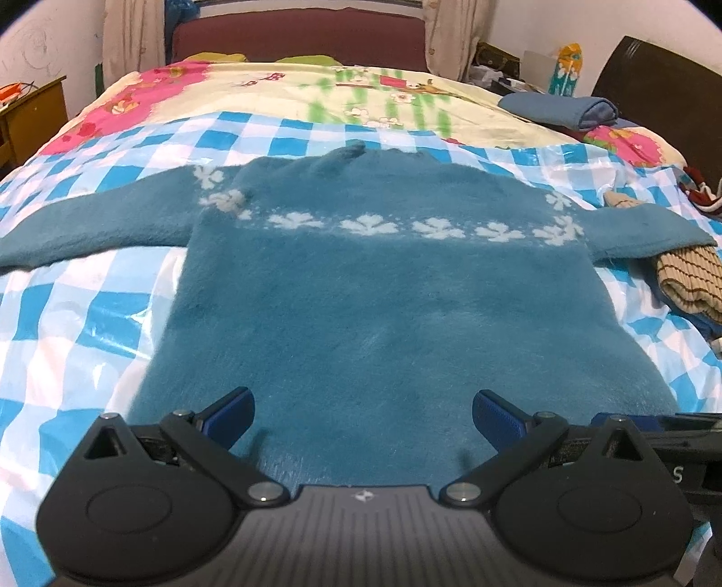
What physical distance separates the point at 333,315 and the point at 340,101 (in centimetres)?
54.2

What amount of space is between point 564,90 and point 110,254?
2.021 m

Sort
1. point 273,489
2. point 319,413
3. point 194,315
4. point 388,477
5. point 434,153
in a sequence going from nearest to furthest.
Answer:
1. point 273,489
2. point 388,477
3. point 319,413
4. point 194,315
5. point 434,153

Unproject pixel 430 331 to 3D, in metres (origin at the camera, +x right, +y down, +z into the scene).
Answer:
(0.049, 0.011, 0.240)

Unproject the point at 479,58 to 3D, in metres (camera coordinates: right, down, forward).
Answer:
(0.697, -1.540, 1.502)

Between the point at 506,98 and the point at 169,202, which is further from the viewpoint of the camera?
the point at 506,98

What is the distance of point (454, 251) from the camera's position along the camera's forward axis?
305 mm

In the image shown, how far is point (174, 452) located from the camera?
0.079 m

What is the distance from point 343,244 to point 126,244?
20.2cm

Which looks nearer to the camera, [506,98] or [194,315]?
[194,315]

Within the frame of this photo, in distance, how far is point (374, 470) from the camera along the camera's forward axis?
0.531 feet

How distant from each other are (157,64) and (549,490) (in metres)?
2.358

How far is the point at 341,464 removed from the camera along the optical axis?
0.529ft

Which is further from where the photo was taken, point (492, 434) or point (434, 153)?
point (434, 153)

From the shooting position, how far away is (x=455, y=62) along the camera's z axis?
1.477 metres

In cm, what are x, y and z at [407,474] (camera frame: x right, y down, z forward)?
(2.3, 8.3, 16.3)

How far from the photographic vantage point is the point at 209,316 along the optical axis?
21.8 centimetres

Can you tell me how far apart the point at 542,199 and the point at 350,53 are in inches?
69.32

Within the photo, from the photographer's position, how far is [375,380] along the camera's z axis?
20.7cm

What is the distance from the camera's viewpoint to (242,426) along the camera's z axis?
12.6 cm

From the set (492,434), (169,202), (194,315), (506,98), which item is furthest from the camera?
(506,98)

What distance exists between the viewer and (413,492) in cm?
6.1

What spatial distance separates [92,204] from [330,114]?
44.3cm
